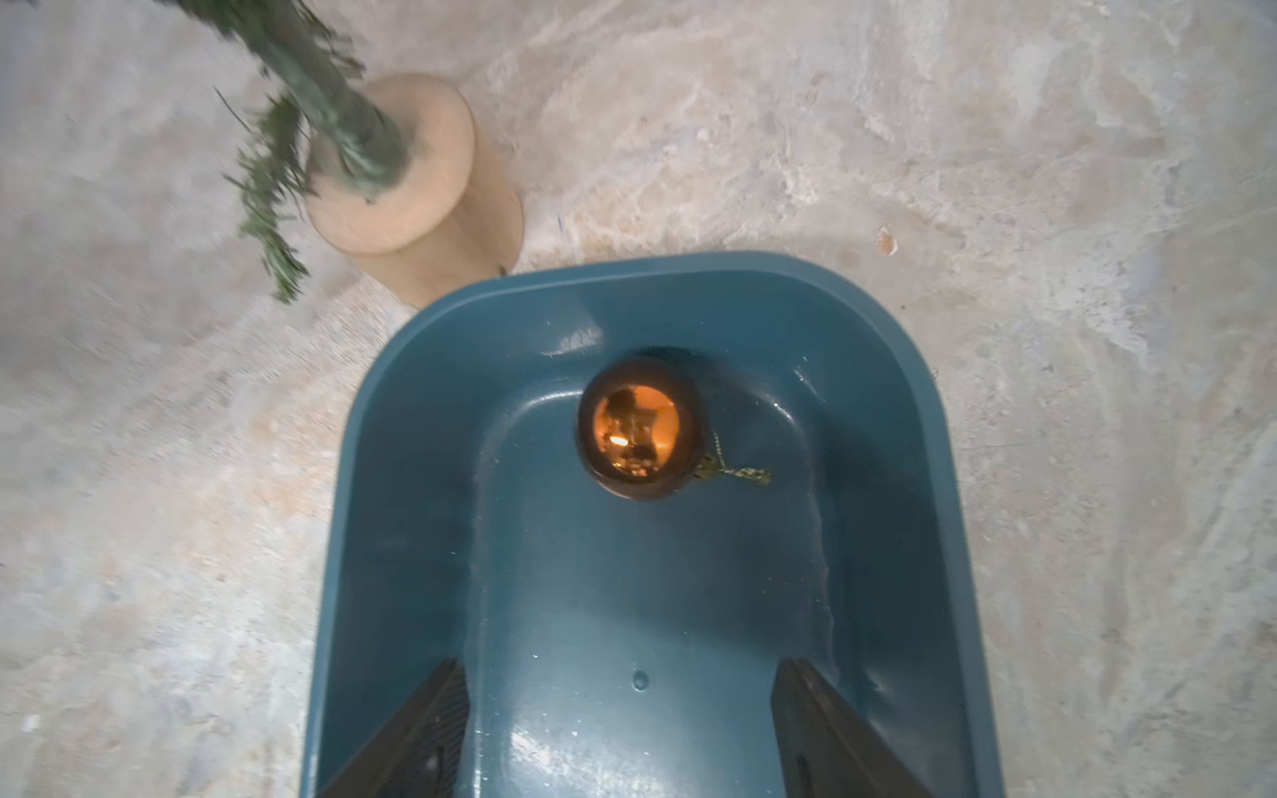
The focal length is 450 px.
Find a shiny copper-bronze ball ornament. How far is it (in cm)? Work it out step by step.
Location: (640, 413)
Edge pixels: (576, 427), (706, 427)
Size in pixels = 706 - 576 = 130 px
True size ≈ 4.7 cm
Distance from the camera = focal length · true size / size in pixels = 450 · 4.7 / 130 = 16.3 cm
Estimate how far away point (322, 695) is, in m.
0.142
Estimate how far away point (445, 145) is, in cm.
17.6
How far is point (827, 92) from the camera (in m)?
0.205
